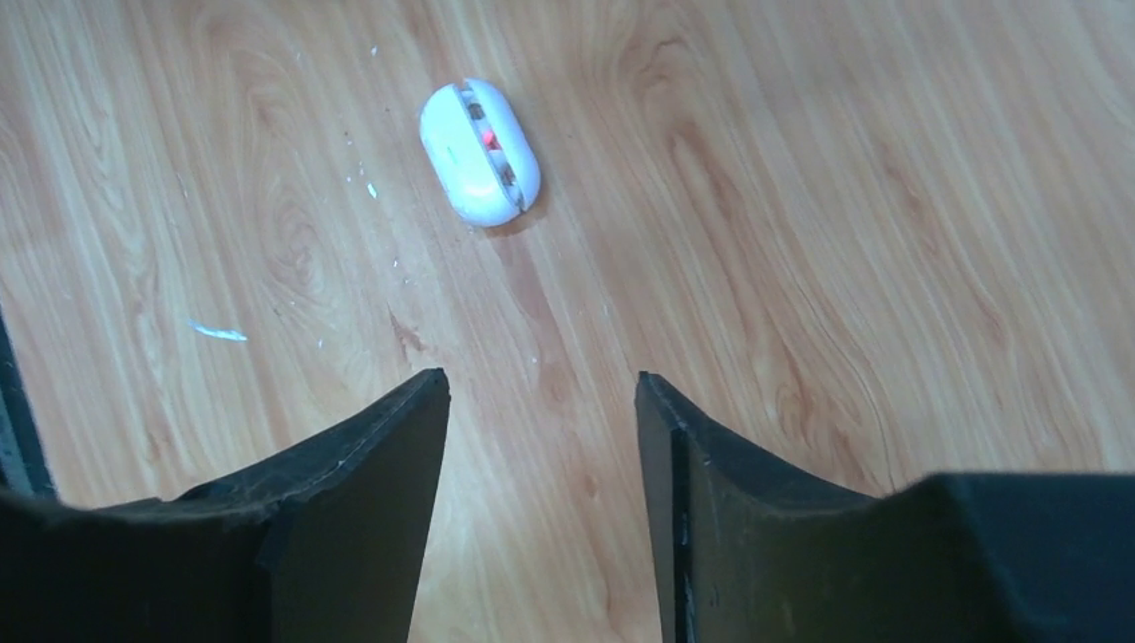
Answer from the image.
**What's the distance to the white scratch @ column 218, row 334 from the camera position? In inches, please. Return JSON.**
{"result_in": 11.3}

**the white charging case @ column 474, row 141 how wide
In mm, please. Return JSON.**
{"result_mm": 43}

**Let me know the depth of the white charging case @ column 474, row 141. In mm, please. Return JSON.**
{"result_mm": 252}

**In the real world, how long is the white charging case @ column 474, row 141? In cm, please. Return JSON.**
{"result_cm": 6.6}

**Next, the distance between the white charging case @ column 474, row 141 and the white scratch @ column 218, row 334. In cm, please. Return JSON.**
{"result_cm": 16.4}

